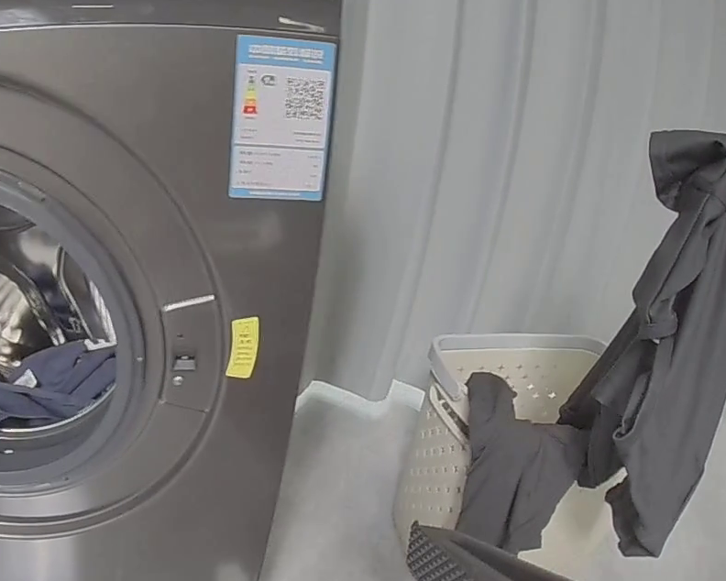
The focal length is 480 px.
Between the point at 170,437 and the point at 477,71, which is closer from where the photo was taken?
the point at 170,437

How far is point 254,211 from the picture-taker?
1.100 ft

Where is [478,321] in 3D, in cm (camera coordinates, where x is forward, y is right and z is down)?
(122.4, 28.4, 7.3)

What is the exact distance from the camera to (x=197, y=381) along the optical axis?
14.96 inches

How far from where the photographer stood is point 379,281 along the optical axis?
106.1 cm

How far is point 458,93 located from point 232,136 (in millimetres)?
815

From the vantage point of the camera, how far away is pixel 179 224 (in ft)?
1.061

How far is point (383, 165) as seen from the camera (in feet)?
3.231

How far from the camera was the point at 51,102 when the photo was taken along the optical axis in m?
0.257

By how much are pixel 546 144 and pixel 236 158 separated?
0.970 meters

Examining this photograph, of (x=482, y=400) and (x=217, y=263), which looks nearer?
(x=217, y=263)

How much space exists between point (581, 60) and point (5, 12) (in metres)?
1.132

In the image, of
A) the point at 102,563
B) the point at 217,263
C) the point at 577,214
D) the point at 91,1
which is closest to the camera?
the point at 91,1

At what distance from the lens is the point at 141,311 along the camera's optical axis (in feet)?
1.118

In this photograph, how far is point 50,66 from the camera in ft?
0.800

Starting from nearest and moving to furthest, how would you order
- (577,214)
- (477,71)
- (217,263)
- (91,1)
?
(91,1), (217,263), (477,71), (577,214)

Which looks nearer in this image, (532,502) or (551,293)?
(532,502)

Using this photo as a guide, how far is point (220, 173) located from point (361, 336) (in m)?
0.823

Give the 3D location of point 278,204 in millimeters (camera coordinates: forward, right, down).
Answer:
(340, -59, -62)

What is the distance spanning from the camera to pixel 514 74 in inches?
38.49

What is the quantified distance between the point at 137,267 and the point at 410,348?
36.72 inches

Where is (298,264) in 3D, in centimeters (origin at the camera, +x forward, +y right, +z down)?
(36.5, -4.8, -2.0)

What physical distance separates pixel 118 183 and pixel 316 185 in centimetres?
14.3
